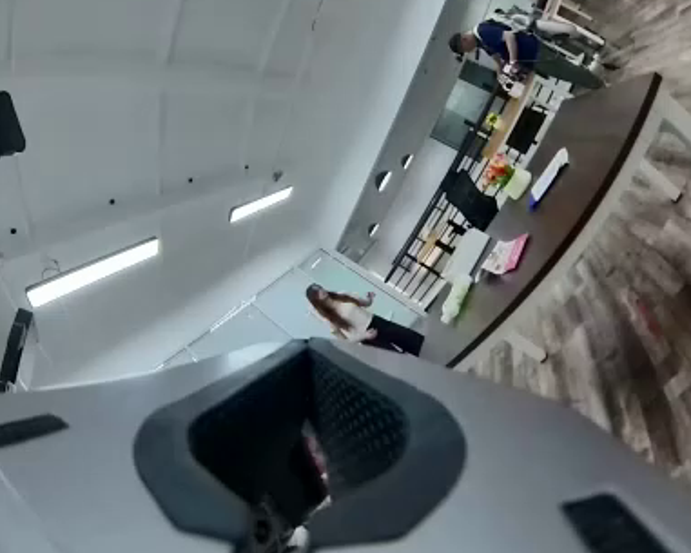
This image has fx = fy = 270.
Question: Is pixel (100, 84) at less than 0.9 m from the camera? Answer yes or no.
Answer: no

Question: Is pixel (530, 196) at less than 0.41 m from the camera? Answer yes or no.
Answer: no

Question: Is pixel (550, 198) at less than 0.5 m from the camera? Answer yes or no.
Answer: no

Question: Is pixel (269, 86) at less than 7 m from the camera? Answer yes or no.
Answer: yes

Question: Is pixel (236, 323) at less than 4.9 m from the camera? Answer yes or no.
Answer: yes

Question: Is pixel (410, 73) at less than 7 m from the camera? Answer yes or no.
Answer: yes

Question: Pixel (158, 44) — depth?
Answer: roughly 1.63 m

